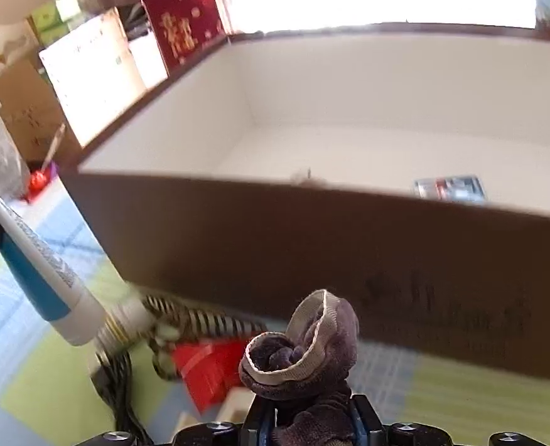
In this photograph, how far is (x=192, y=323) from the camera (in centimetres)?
31.7

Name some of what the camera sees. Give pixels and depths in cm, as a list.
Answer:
- dark rolled sock [306,362]: 10.8 cm

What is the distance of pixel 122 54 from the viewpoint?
4.490 feet

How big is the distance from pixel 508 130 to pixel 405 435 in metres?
0.371

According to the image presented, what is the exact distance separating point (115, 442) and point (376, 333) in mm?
205

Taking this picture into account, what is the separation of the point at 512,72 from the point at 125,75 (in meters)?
1.287

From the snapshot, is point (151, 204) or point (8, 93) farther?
point (8, 93)

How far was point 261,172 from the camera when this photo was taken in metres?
0.444

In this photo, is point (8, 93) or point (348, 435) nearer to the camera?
point (348, 435)

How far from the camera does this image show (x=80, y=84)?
3.907ft

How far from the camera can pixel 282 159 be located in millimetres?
452

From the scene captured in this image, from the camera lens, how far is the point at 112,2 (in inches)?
69.04

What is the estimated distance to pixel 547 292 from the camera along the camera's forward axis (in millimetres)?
183

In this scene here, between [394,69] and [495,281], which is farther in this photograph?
[394,69]

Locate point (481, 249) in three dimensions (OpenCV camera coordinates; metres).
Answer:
(0.087, 0.010, 0.186)

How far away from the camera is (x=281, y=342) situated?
0.391 ft

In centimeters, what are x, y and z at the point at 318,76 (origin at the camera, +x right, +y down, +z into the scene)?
(4.0, -14.4, 44.2)

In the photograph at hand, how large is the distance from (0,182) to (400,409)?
120.2 cm
